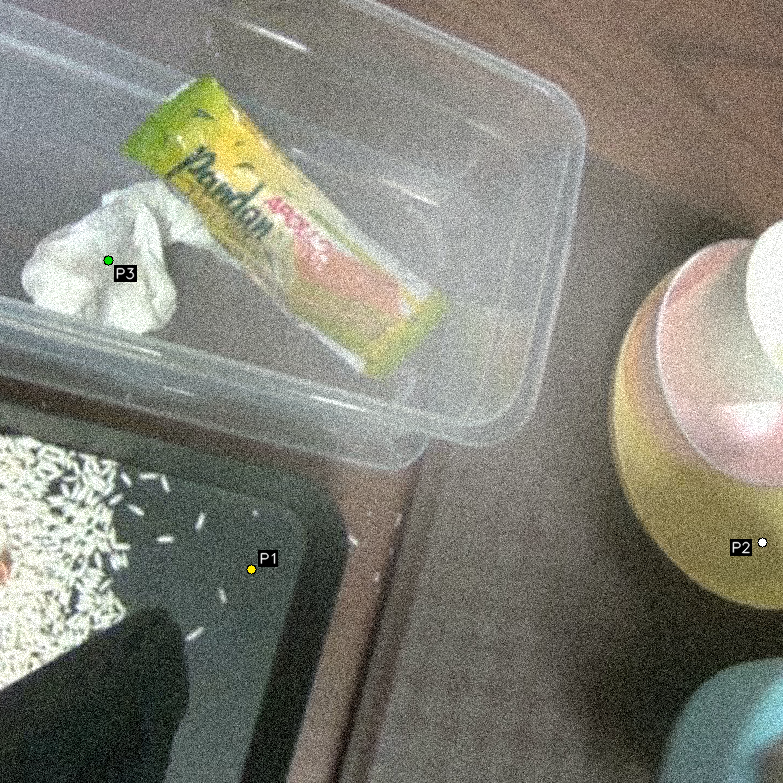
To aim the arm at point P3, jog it 13.4 centimeters left and 0.4 centimeters up.
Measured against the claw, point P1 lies left.
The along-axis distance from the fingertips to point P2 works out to 22.5 centimeters.
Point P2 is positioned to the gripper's right.
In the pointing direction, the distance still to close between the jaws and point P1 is 15.3 centimeters.
